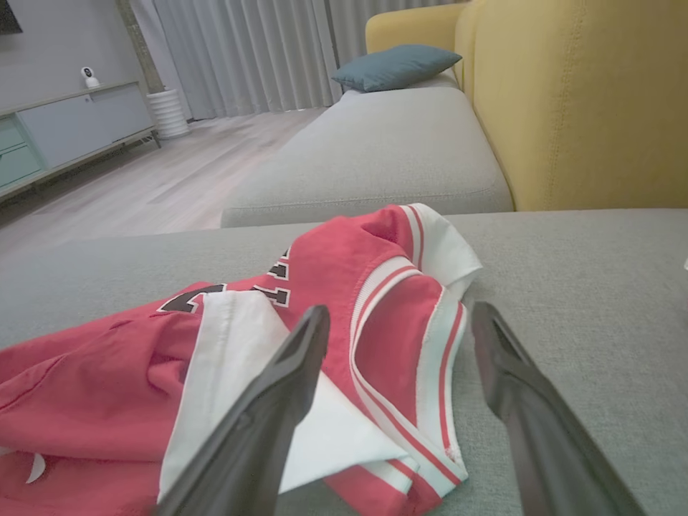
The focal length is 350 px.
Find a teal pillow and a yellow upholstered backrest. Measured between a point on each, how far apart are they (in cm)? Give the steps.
Teal pillow: at (405, 65), depth ≈ 151.2 cm
Yellow upholstered backrest: at (626, 92), depth ≈ 43.2 cm
Difference in the image plane ≈ 75.2 cm
Depth difference = 151.2 - 43.2 = 108.0 cm
Total distance = √(difference in the image plane² + depth difference²) = √(75.2² + 108.0²) = 131.6 cm
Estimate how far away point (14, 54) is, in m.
1.97
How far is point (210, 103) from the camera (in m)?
3.59
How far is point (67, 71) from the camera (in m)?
2.30
